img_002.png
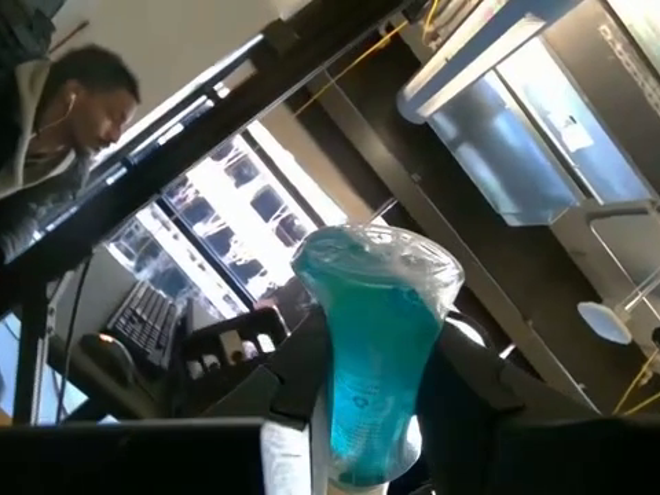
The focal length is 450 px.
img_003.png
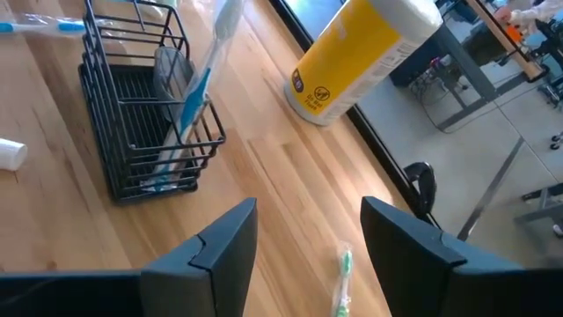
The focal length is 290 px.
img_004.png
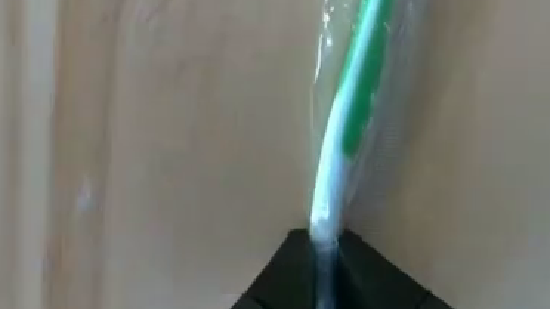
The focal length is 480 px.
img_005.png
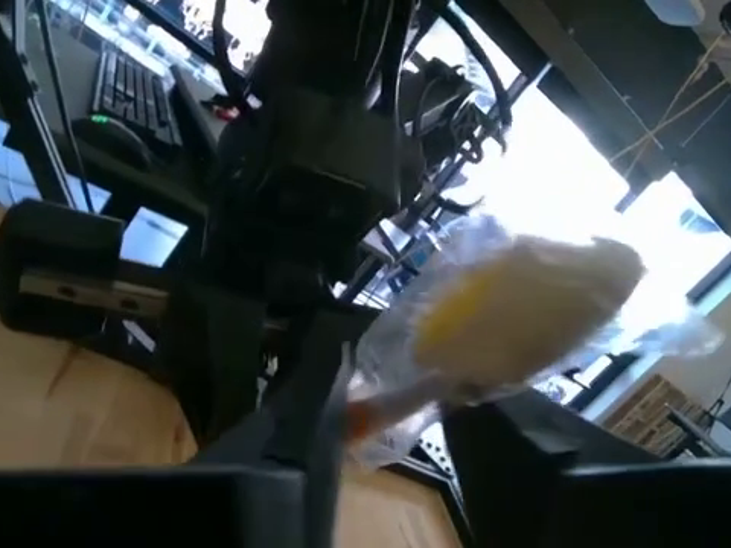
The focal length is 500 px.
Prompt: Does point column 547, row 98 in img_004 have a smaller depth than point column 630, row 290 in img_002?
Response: yes

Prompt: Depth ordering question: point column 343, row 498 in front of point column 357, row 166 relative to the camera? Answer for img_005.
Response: no

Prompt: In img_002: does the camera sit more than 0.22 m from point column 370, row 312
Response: no

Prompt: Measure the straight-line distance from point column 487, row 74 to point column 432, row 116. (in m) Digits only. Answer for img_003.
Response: 0.64

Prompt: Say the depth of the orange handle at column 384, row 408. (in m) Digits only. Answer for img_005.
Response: 0.09

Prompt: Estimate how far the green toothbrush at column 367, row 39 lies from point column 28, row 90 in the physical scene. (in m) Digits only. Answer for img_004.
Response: 0.06

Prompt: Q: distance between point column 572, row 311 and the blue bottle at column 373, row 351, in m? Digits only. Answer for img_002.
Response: 3.75

